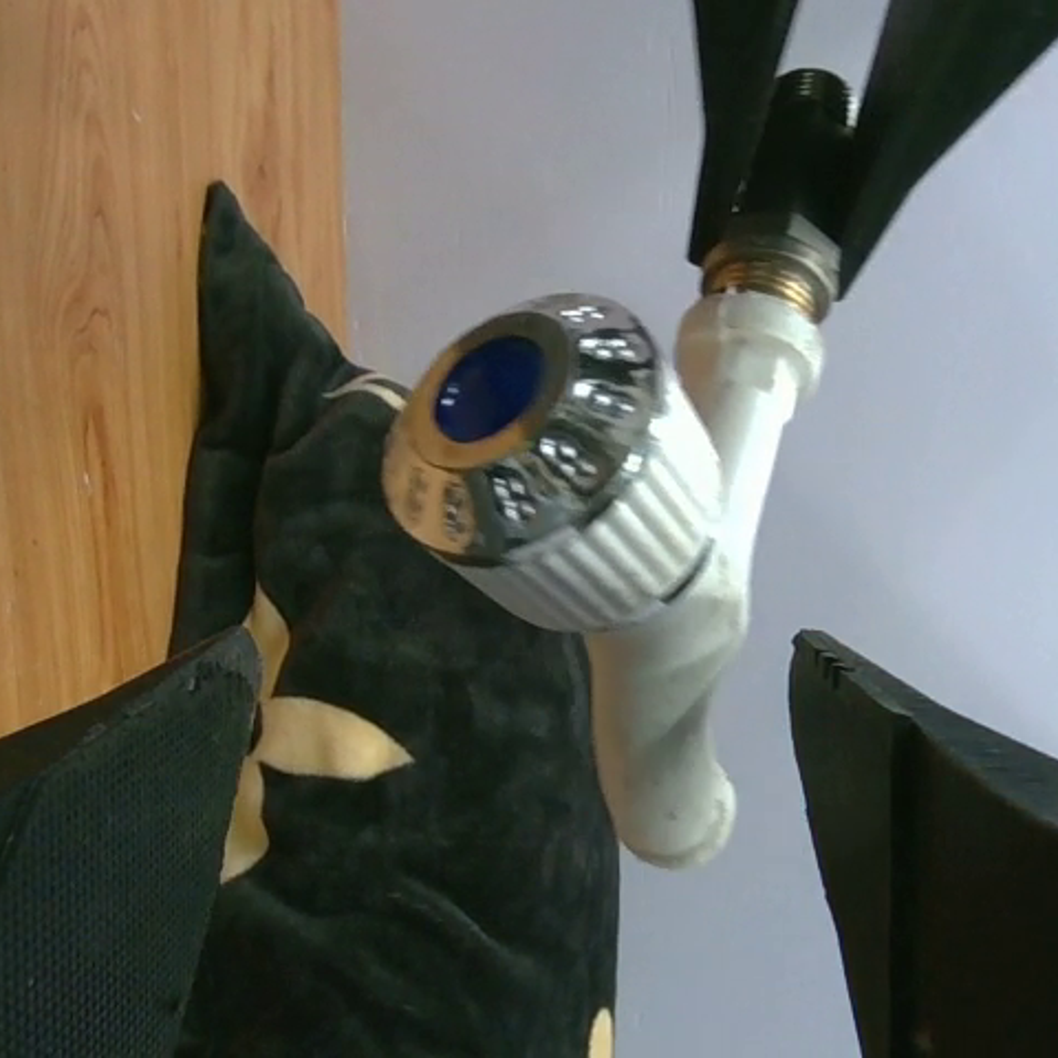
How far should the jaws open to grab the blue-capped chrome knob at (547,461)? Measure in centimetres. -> Approx. 4.0 centimetres.
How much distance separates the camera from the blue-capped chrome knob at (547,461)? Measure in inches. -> Approx. 4.1 inches.
